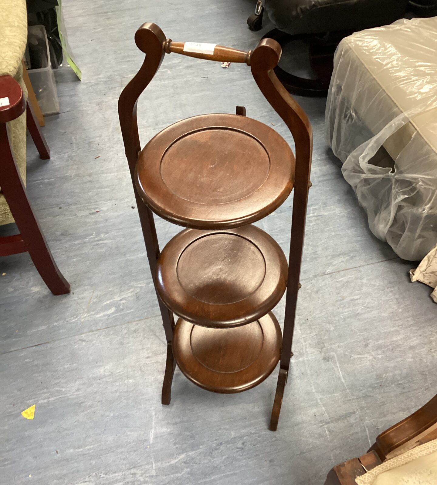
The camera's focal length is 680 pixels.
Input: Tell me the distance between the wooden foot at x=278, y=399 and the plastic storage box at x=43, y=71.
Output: 4.5 feet
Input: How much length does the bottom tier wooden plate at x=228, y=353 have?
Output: 0.8 feet
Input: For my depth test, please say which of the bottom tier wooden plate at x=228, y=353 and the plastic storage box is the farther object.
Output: The plastic storage box
